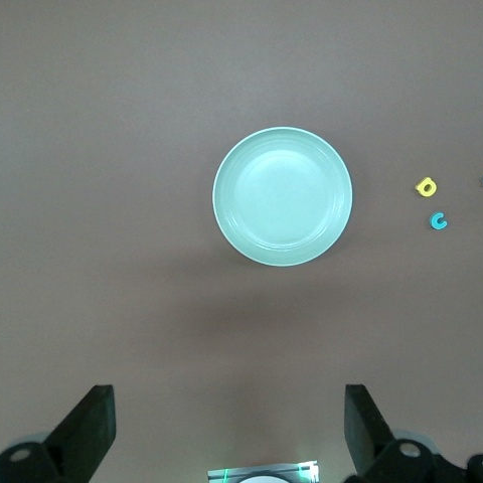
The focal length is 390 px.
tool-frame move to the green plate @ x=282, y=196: 48 mm right, then 98 mm up, then 416 mm forward
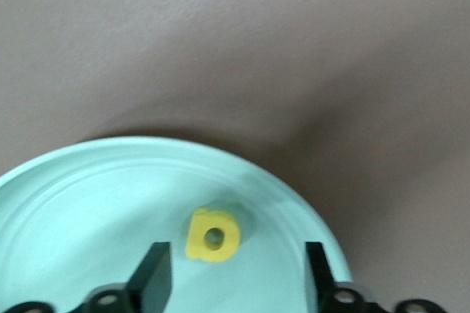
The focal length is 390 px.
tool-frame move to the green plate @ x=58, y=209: 85 mm left, then 16 mm up, then 17 mm forward
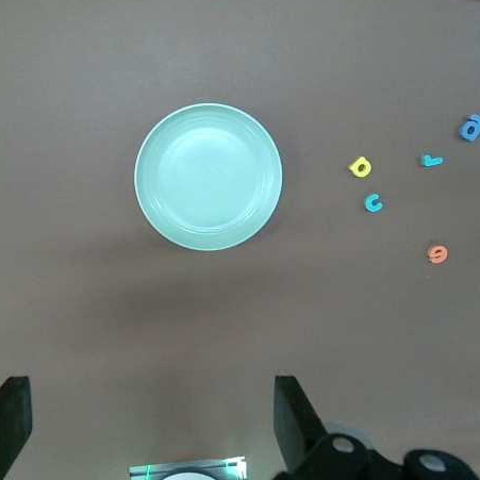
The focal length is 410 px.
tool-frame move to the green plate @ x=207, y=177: 47 mm right, then 98 mm up, then 417 mm forward
